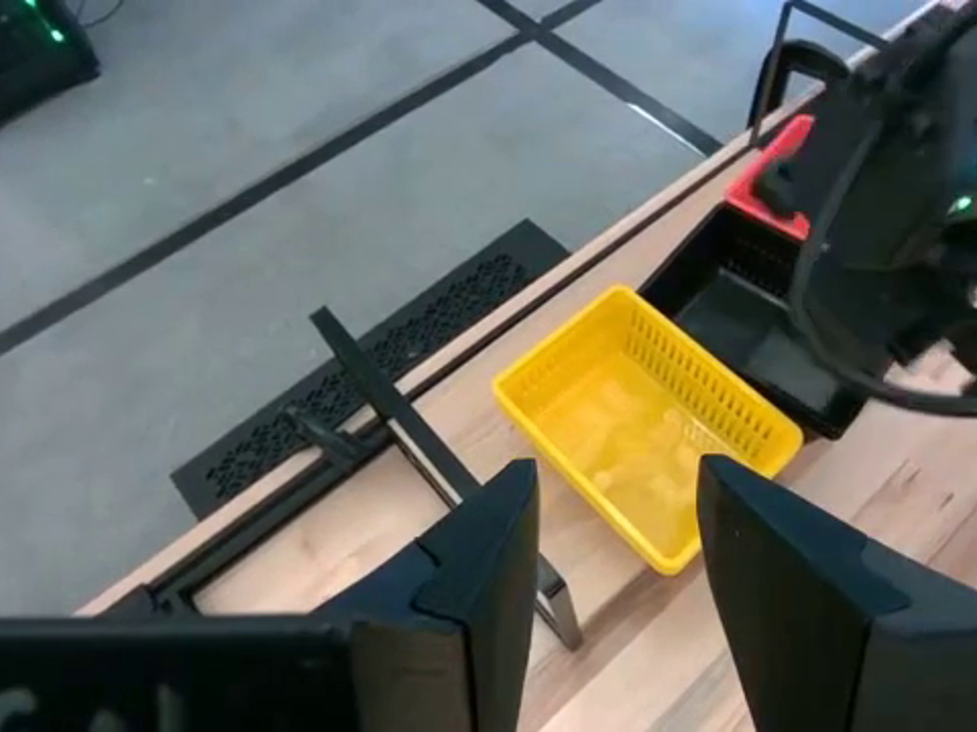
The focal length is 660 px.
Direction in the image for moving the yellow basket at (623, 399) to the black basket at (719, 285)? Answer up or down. Up
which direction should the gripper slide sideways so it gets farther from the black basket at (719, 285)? Left
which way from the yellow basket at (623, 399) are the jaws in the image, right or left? Left
